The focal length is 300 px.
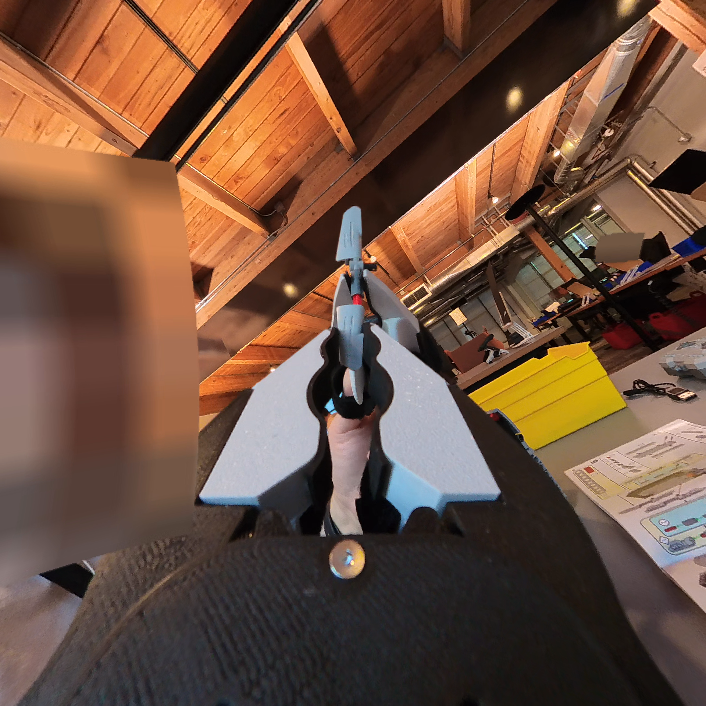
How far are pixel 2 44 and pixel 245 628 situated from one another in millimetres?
2734

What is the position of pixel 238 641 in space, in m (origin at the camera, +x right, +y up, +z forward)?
(-0.016, -0.041, 0.042)

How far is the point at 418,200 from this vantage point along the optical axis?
287.2 cm

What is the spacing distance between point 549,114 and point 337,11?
3.44 meters

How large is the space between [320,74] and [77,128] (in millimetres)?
1826

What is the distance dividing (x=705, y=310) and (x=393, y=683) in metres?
4.20

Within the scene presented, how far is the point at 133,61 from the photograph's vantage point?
6.010 feet

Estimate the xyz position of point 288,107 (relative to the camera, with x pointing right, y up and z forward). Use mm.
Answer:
(-560, 2120, 2554)

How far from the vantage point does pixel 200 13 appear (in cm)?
180.9

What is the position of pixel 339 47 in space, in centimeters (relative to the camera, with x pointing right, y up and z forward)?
(-10.4, 242.7, 235.4)

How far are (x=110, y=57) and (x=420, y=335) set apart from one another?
279.0 cm

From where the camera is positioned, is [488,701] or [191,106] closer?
[488,701]

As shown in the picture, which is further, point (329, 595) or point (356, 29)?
point (356, 29)

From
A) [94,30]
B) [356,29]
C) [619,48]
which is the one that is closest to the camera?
[94,30]

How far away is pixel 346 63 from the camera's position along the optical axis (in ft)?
8.14

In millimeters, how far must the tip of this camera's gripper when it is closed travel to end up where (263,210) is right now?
3749

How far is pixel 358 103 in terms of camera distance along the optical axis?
9.338 feet

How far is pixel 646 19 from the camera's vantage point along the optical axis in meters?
2.71

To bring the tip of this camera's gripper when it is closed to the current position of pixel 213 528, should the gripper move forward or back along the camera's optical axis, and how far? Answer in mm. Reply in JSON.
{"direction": "back", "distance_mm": 95}

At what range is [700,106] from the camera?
4193 millimetres

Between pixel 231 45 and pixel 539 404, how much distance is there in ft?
7.99

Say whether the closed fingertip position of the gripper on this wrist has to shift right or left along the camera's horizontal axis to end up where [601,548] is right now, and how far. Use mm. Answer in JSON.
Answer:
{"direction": "right", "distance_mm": 186}

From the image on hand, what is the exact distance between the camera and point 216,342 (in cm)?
381.0

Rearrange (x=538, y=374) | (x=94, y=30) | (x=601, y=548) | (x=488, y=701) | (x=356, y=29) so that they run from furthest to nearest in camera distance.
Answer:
(x=356, y=29) > (x=94, y=30) > (x=538, y=374) > (x=601, y=548) > (x=488, y=701)

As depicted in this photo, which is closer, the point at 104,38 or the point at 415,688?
the point at 415,688

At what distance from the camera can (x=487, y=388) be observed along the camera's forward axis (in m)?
0.65

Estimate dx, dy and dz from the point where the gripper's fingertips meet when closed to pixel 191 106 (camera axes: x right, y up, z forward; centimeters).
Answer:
(-100.3, 151.8, 168.9)
